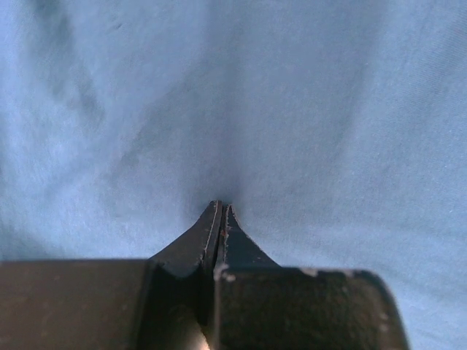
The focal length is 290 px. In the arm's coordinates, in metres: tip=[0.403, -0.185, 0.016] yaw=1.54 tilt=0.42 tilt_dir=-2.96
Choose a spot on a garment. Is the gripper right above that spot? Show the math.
Garment: pixel (314, 114)
Going straight down, the gripper lands at: (222, 210)
Error right in the picture ≈ 0.040 m
Error up in the picture ≈ 0.051 m
Picture right, in the arm's axes = (cos(yaw), sin(yaw)) = (cos(1.54), sin(1.54)) = (0.031, 1.000)
Picture up, in the arm's axes = (-sin(yaw), cos(yaw)) = (-1.000, 0.031)
Move = error right · picture right + error up · picture up = 0.040 · (0.031, 1.000) + 0.051 · (-1.000, 0.031) = (-0.050, 0.042) m
Target = tip + move = (0.403, -0.185) + (-0.050, 0.042) = (0.353, -0.143) m
Distance to move = √((-0.050)² + 0.042²) = 0.065 m
Lined up (within 0.02 m)? 0.065 ≥ 0.02, so no
